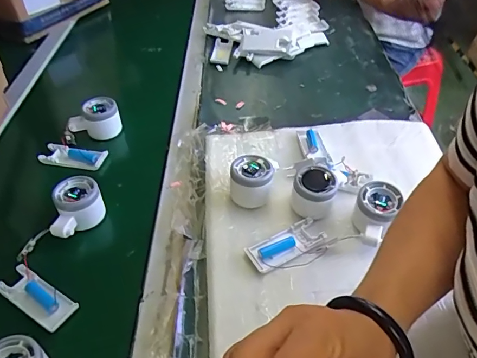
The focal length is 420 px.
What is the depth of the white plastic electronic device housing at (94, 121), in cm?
71.5
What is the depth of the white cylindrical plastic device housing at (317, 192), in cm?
56.2
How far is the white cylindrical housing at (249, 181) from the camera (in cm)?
57.9
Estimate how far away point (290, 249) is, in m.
0.526
